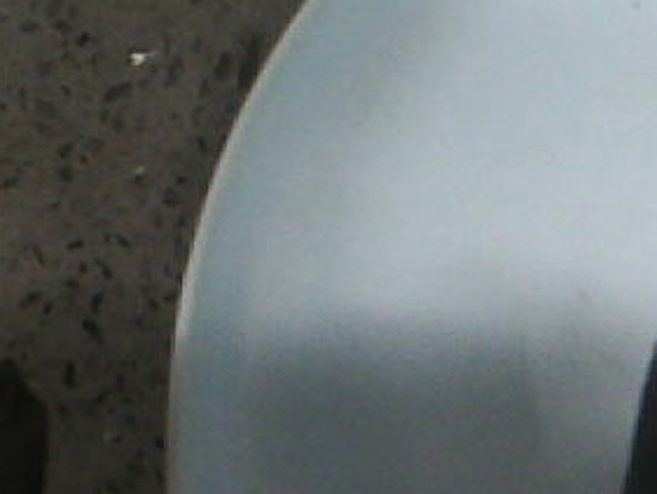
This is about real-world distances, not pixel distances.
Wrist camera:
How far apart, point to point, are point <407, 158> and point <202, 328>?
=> 39 millimetres
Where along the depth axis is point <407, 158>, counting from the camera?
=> 158 millimetres
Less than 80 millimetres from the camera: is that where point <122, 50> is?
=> No
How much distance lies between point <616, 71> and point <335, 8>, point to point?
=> 47 millimetres
